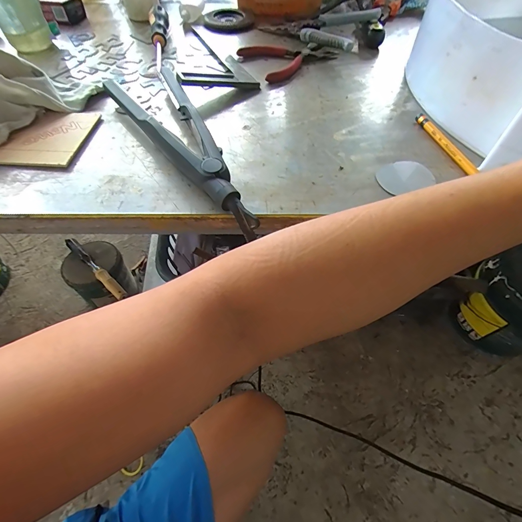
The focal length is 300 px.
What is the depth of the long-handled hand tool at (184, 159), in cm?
32.4
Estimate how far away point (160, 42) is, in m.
0.476
